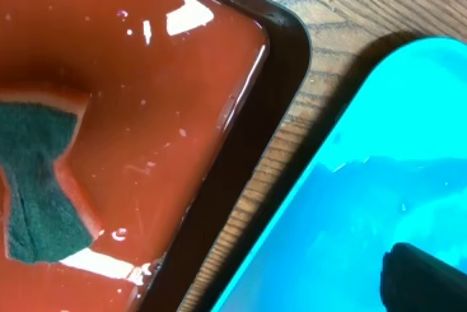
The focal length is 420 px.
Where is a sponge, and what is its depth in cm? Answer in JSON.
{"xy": [27, 115], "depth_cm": 19.2}
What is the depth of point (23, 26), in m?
0.206
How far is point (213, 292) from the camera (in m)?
0.284
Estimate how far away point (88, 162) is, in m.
0.235
